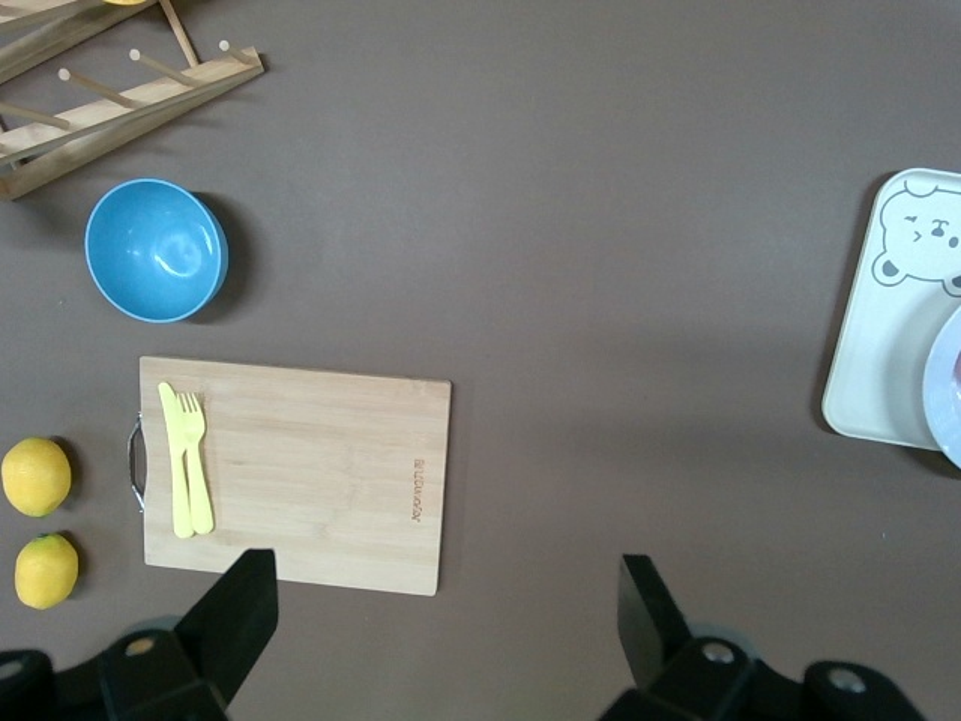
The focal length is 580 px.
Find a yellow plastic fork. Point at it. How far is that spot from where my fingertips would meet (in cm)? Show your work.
Where the fingertips would meet: pixel (448, 587), depth: about 16.4 cm
Yellow plastic fork: pixel (195, 427), depth: about 61.2 cm
Ahead = object depth - fingertip depth = 61.2 - 16.4 = 44.8 cm
Right of the fingertips: about -29.6 cm
Down from the fingertips: about 0.1 cm
Distance = sqrt(ahead^2 + right^2 + down^2) = sqrt(44.8^2 + (-29.6)^2 + 0.1^2) = 53.7 cm
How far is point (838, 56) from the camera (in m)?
0.544
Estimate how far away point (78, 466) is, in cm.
64.3
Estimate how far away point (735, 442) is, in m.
0.606
